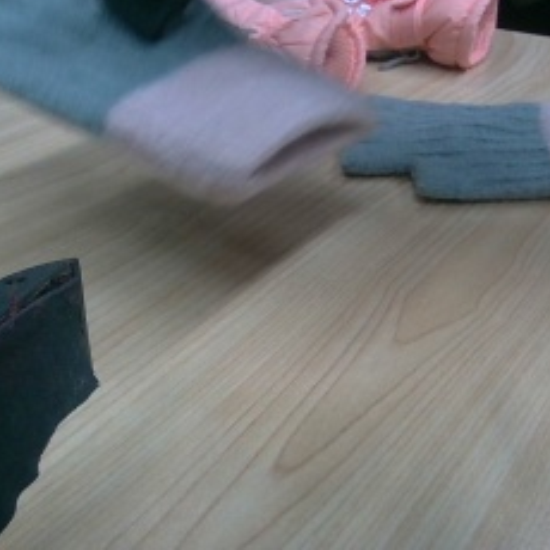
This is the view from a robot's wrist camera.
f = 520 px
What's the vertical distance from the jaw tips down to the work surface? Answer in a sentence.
I'd estimate 51 millimetres.
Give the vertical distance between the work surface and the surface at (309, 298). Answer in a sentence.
Its height is 0 millimetres.
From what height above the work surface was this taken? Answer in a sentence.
The camera is at 126 millimetres.
